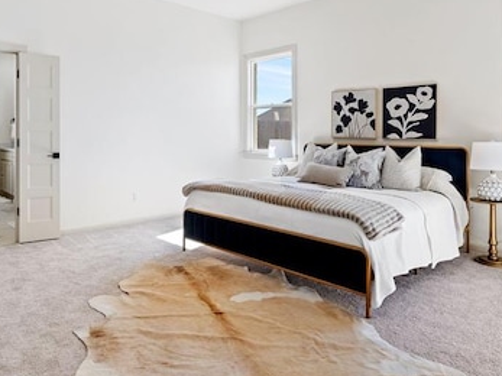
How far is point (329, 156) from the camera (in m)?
4.629
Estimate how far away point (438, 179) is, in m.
3.979
